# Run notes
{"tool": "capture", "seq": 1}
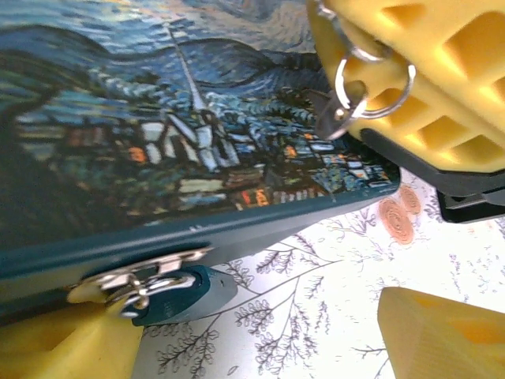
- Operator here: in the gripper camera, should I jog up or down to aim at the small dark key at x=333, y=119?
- Up
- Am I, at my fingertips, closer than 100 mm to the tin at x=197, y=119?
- Yes
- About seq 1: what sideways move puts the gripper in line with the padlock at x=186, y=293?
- Left: 22 mm
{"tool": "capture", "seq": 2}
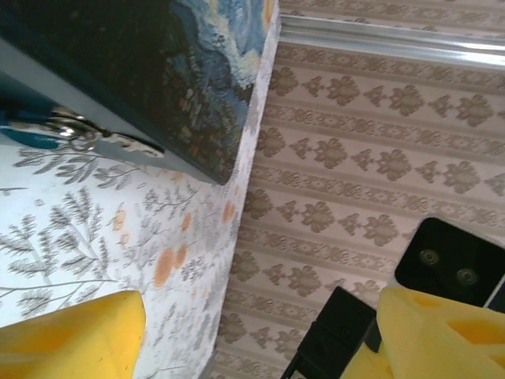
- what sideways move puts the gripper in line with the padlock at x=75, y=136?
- Left: 60 mm
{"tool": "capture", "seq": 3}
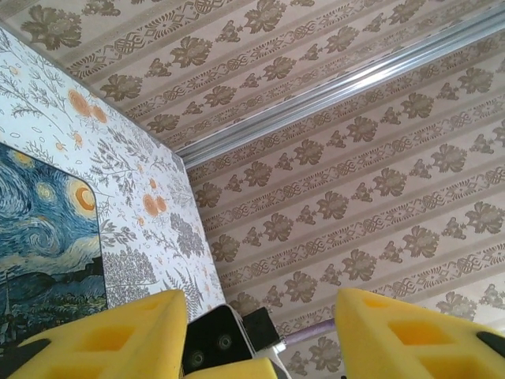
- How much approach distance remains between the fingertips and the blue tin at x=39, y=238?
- 87 mm
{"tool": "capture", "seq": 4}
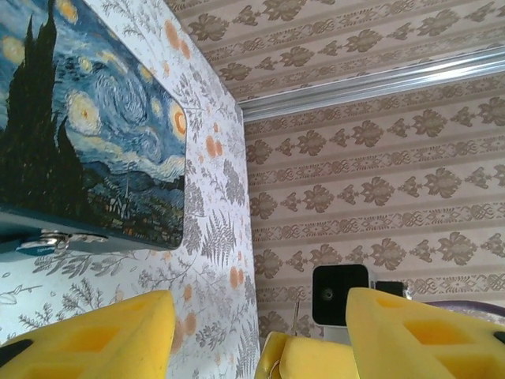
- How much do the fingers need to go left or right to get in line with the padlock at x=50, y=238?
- Left: 117 mm
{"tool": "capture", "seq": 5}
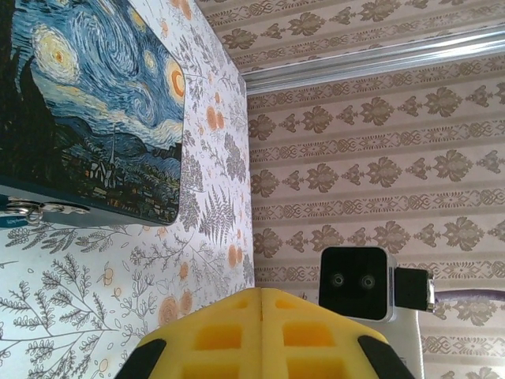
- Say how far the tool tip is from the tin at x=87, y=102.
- 124 mm
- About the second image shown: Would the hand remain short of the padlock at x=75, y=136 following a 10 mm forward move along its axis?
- Yes
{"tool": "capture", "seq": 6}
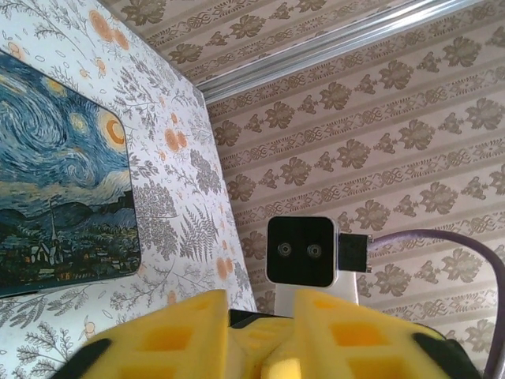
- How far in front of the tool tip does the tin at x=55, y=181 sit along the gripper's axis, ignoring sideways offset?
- 90 mm
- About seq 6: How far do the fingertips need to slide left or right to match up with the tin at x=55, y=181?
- Left: 117 mm
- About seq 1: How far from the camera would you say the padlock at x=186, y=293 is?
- 92 mm
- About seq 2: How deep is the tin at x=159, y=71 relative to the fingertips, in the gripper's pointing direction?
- 14 mm
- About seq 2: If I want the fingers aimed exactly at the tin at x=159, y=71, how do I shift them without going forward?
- Left: 26 mm / up: 65 mm
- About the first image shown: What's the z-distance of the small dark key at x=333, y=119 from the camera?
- 70 mm
